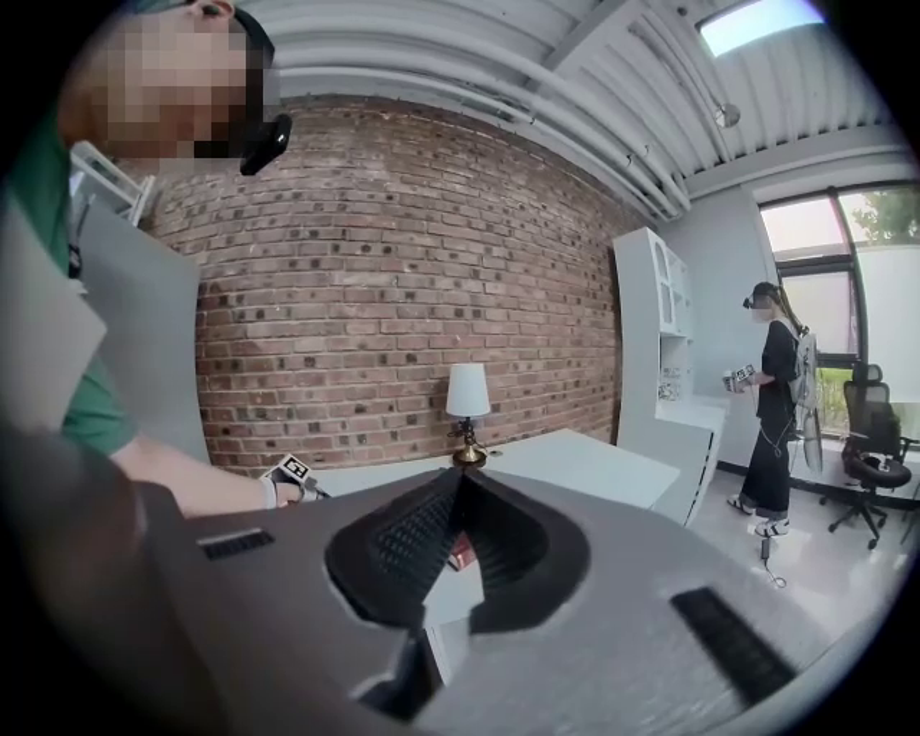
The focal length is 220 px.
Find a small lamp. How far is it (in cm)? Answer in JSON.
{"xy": [467, 394], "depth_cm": 70.5}
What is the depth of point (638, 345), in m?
1.091
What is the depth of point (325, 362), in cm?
67.5
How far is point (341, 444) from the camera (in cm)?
69.6
